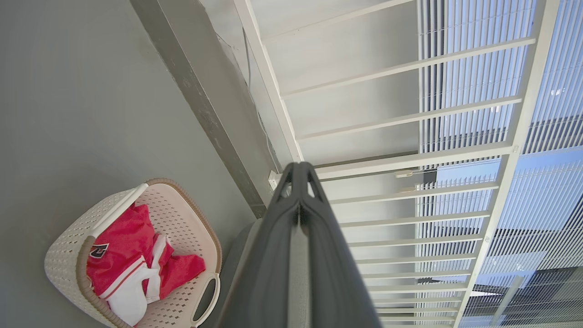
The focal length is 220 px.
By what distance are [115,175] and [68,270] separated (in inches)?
8.94

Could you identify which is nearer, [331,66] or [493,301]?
[331,66]

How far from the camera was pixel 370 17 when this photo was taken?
0.83m

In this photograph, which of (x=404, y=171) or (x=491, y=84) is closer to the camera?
(x=491, y=84)

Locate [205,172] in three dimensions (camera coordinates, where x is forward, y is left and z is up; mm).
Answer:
(743, 286, -52)

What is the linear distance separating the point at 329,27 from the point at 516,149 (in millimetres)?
851

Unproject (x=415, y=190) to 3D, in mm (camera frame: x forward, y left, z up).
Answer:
(1087, -611, -166)

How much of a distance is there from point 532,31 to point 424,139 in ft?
1.52

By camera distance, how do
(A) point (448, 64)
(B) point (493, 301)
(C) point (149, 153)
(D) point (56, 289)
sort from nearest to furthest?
1. (D) point (56, 289)
2. (C) point (149, 153)
3. (A) point (448, 64)
4. (B) point (493, 301)

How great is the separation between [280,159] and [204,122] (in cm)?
55.2

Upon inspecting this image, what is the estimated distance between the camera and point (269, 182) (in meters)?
1.07

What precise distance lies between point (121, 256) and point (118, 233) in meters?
0.05

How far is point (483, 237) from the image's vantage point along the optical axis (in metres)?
1.07

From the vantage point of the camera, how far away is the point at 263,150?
1059mm

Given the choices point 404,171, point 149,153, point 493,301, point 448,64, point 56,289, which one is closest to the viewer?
point 56,289

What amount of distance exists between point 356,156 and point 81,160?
42.90 inches

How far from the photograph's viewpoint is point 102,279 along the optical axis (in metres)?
0.36

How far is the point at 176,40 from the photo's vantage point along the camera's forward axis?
1.993 feet

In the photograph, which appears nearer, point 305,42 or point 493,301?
point 305,42

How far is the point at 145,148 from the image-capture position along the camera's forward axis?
54.4 cm

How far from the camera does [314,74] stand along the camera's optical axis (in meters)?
1.00

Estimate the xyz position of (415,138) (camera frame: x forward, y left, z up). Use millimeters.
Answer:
(1080, -604, 92)

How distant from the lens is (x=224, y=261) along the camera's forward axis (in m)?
0.74
